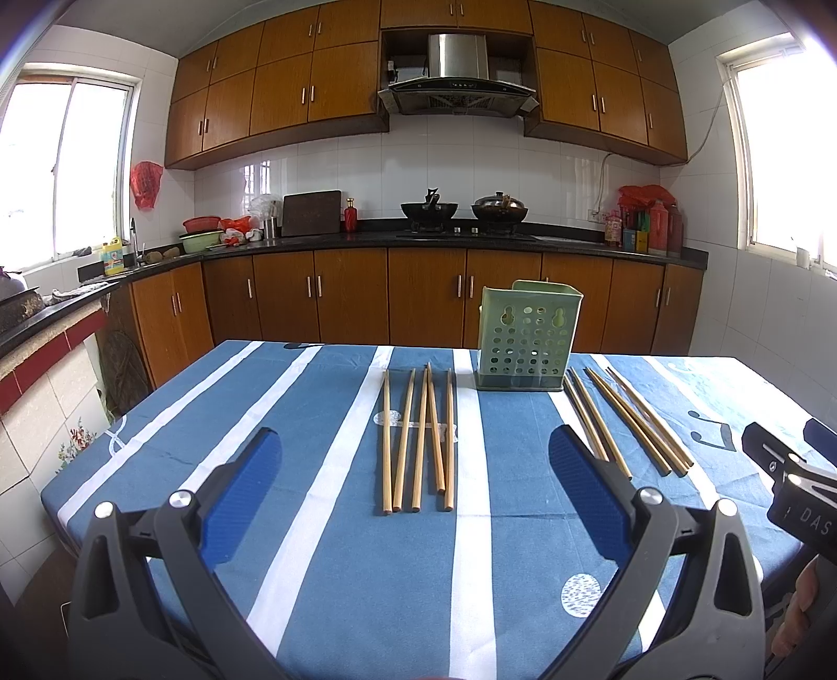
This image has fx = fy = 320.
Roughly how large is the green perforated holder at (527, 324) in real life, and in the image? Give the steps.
True span ≈ 15.6 cm
Edge pixels: (526, 390), (533, 280)
Span in pixels = √((533 − 526)² + (390 − 280)²) = 110 px
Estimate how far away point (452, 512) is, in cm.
24.1
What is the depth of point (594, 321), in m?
1.56
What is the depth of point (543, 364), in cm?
41.8
